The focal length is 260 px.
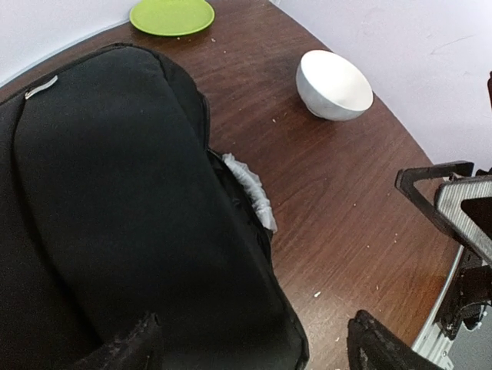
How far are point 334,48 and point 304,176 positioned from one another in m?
0.387

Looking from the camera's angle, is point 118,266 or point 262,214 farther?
point 262,214

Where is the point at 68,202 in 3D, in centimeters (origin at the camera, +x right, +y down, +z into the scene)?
(-9.2, 0.5, 10.7)

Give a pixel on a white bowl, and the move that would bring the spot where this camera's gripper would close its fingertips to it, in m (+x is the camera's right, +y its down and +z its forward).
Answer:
[334, 83], offset (0.125, -0.219, 0.266)

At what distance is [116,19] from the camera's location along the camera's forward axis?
1.177ft

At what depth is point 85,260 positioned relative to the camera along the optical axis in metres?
0.107

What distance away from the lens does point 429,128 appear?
0.453 meters

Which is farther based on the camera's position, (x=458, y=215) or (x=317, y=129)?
(x=317, y=129)

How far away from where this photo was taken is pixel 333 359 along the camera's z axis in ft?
0.836

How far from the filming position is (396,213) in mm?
355

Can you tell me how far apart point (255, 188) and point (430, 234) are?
317 mm

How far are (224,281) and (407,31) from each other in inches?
21.07

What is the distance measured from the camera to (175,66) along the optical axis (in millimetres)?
164

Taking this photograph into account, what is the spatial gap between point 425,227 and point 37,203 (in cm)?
48.2

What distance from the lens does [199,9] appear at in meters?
0.393

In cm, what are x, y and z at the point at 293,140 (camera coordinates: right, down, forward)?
(5.6, -7.3, 34.8)

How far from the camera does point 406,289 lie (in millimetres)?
314

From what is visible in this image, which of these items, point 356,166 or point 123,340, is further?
point 356,166
